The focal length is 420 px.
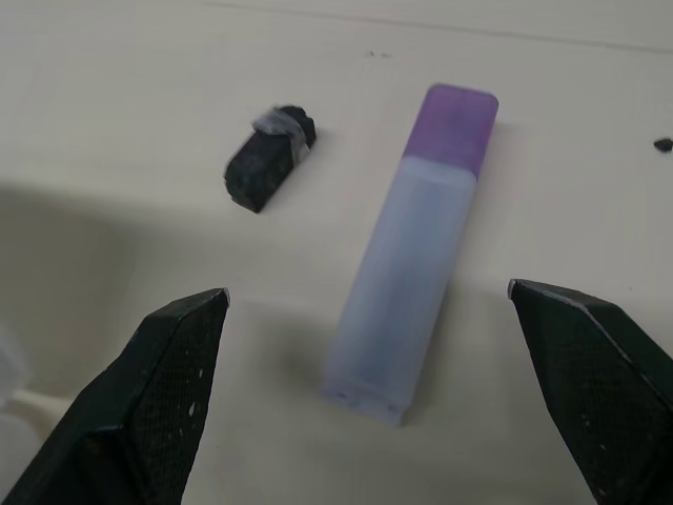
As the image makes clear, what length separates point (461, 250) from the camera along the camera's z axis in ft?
0.453

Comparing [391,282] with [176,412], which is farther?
[391,282]

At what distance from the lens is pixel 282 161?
15.0 centimetres

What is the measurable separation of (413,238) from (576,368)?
6.0cm

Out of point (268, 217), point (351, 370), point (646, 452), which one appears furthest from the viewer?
point (268, 217)

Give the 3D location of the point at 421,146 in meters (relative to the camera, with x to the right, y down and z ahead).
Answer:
(0.031, -0.037, 0.140)

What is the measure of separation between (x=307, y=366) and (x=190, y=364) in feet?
0.159

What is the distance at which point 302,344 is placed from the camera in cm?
12.3

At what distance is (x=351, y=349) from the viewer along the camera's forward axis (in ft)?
0.370

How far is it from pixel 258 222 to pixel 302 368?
58 mm

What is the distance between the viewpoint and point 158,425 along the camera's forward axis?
0.208 feet

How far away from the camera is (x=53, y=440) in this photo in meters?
0.056

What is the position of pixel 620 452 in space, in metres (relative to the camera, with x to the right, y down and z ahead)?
(0.045, 0.030, 0.063)

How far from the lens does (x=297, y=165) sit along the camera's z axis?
161 mm

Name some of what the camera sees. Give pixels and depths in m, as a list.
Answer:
- purple cap [452,128]: 0.141 m
- tiny black stub [268,157]: 0.144 m

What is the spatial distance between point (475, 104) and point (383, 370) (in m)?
0.098

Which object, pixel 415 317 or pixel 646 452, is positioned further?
pixel 415 317

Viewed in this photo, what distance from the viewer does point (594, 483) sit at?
70 millimetres
